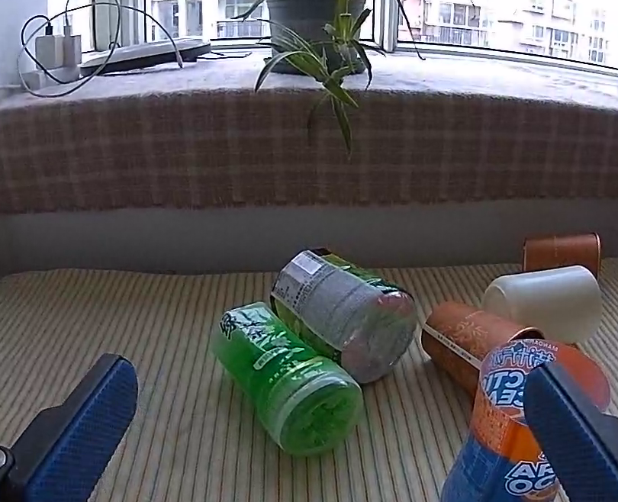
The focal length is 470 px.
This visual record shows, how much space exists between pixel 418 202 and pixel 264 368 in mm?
327

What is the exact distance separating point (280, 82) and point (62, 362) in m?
0.377

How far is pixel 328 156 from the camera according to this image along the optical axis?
20.60 inches

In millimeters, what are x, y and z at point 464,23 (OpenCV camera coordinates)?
(454, -667, 1215)

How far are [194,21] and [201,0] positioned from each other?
6.3 cm

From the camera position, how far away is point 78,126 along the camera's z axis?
48.4 centimetres

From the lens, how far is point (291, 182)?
21.09 inches

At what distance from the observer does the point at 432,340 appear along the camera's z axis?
0.373 metres

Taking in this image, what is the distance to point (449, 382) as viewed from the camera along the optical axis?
373mm

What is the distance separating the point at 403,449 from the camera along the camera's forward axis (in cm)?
31.1

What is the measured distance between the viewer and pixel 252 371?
315 mm

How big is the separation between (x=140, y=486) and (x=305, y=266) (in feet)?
0.709

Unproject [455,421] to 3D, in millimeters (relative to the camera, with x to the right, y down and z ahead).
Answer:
(111, 132, 332)

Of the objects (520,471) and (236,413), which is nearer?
(520,471)

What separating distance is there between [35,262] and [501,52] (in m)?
1.330

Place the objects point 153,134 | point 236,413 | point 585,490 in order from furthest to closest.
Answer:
point 153,134 → point 236,413 → point 585,490

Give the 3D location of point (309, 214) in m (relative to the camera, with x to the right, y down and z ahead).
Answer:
(0.000, -0.043, 0.555)

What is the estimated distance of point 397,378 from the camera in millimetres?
378

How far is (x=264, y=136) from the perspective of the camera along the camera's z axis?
0.509 metres

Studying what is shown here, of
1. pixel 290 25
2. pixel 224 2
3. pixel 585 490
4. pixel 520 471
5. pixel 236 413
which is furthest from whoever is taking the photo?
pixel 224 2

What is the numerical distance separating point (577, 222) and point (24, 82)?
84.1 cm

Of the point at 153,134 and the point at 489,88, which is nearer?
the point at 153,134
